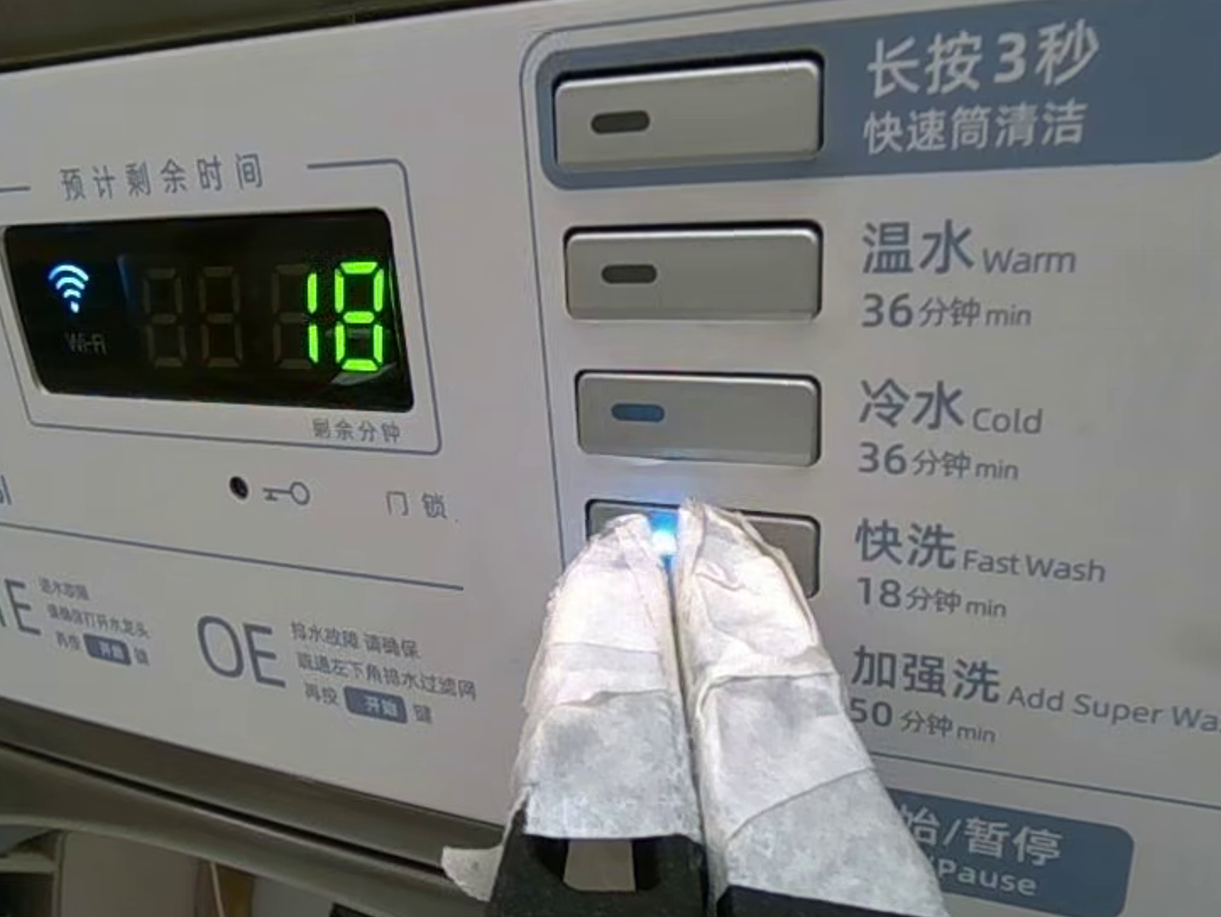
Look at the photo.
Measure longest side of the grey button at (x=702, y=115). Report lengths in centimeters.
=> The estimated length of the grey button at (x=702, y=115) is 3 centimeters.
